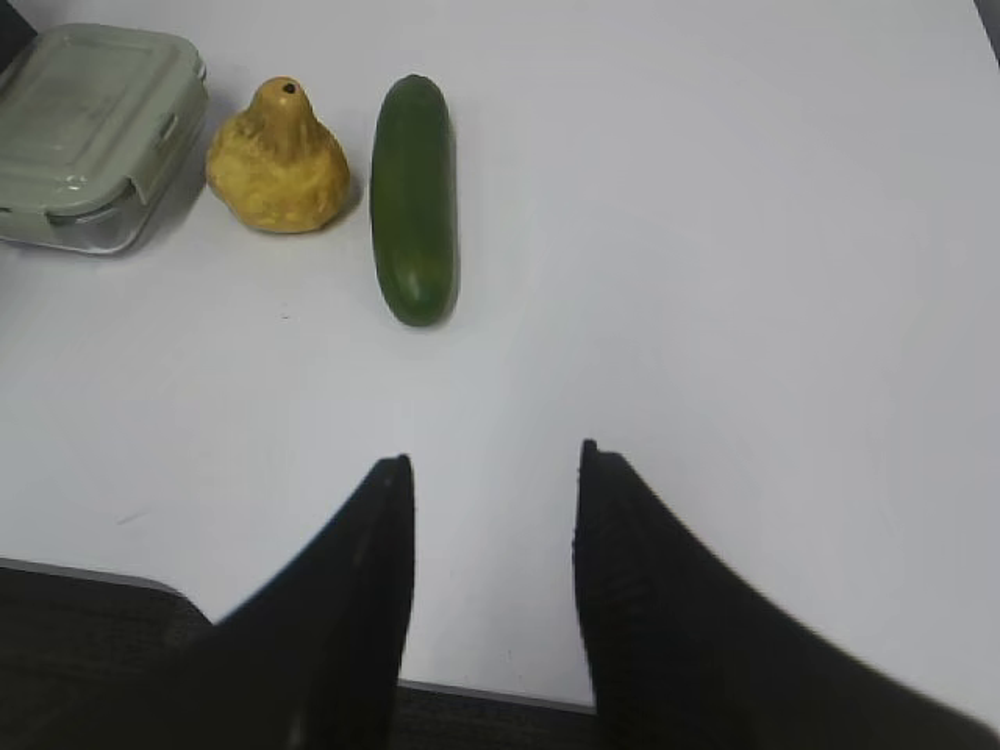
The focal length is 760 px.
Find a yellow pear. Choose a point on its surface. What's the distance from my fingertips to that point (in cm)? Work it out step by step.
Where the fingertips would meet: pixel (496, 507), depth ≈ 12.1 cm
Yellow pear: pixel (275, 164), depth ≈ 38.9 cm
Forward = object depth - fingertip depth = 38.9 - 12.1 = 26.8 cm
Right of the fingertips ≈ -11.4 cm
Down from the fingertips ≈ -11.7 cm
Total distance = √(forward² + right² + down²) = √(26.8² + (-11.4)² + (-11.7)²) = 31.4 cm
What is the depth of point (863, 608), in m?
0.33
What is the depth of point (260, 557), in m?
0.33
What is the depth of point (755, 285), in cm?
42.8
